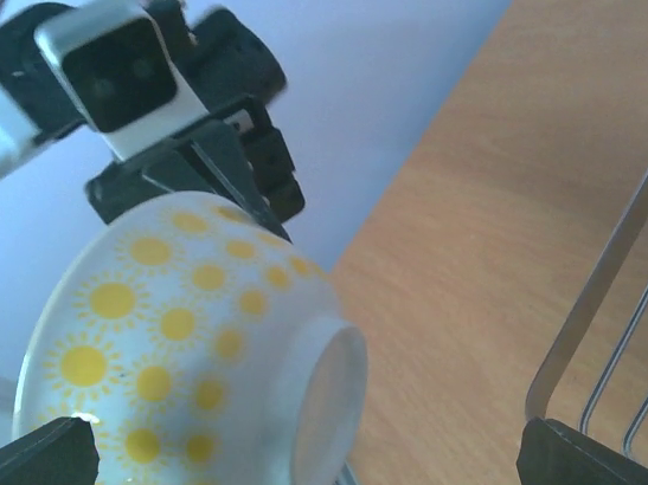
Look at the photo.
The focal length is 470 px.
### How far away along the pointing direction is the bowl at pixel 190,379 from the gripper fingertips (meters)? Answer in JSON.
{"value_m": 0.012}

### Give me the in-plane correction for aiming the gripper at the bowl at pixel 190,379. In meters, please. Answer in JSON. Use signs: + is left and down.
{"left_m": 0.026, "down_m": -0.007}

